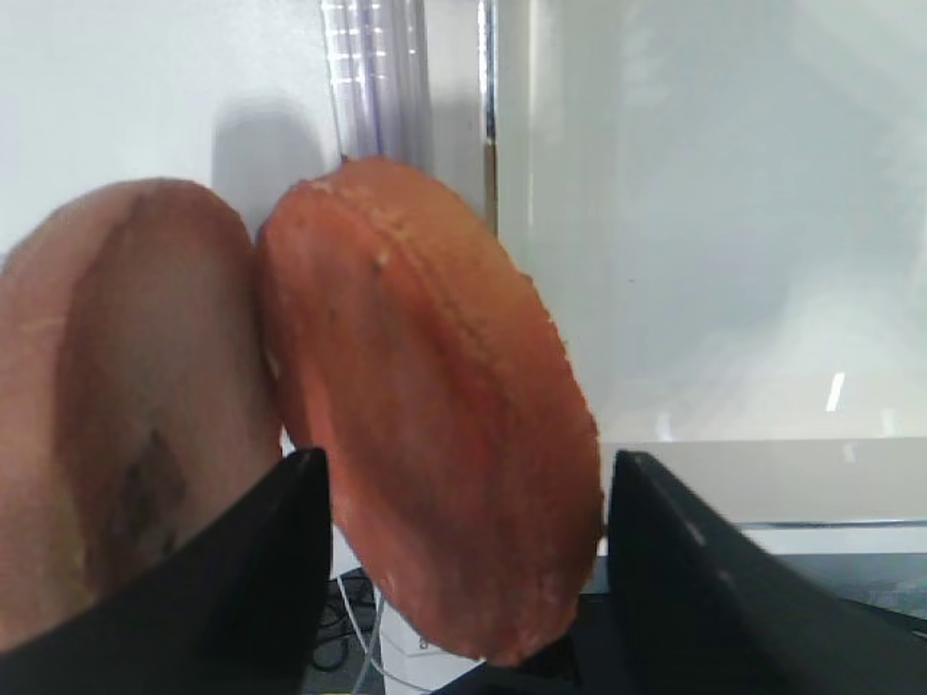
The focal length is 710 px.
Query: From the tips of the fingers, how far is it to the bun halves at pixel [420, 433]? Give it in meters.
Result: 0.013 m away.
